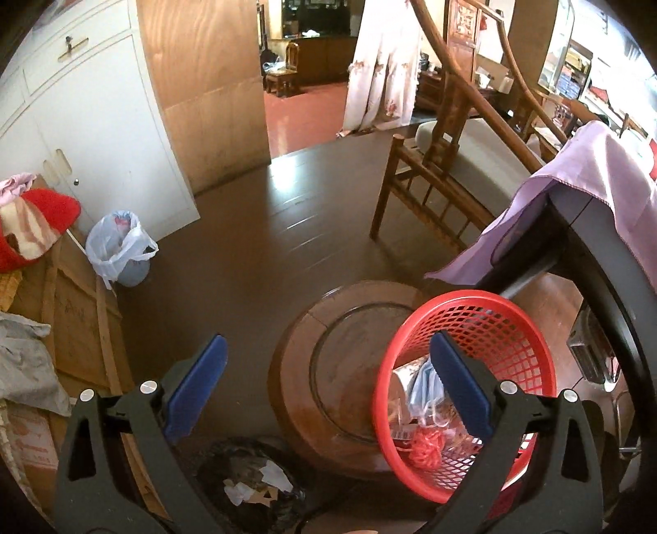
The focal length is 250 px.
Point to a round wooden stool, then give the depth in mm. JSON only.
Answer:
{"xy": [345, 349], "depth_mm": 375}

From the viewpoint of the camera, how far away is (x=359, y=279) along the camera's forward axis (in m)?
0.888

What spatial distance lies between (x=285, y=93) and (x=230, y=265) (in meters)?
2.504

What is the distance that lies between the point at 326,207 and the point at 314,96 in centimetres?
194.9

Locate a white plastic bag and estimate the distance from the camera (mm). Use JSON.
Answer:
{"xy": [119, 251], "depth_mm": 651}

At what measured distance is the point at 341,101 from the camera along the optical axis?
220.5 centimetres

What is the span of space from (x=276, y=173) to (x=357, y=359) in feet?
3.645

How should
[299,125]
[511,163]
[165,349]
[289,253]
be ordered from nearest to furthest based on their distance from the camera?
[511,163] < [165,349] < [289,253] < [299,125]

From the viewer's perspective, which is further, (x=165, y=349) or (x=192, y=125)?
(x=192, y=125)

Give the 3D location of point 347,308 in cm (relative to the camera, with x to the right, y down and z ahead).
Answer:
(2.9, 7.4, 41.3)

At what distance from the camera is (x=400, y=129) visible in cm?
164.7

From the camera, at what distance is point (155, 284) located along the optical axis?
0.823m

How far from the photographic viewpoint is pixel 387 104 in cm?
154.3

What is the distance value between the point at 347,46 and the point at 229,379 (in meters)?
3.561

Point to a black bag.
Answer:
[251, 477]

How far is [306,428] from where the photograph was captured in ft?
1.006

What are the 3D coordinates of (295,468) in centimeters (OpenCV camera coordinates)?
(-9.7, 57.5, 53.1)

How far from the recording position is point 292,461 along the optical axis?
54.6 centimetres

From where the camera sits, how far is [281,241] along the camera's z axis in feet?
3.194

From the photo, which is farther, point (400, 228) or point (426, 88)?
point (426, 88)
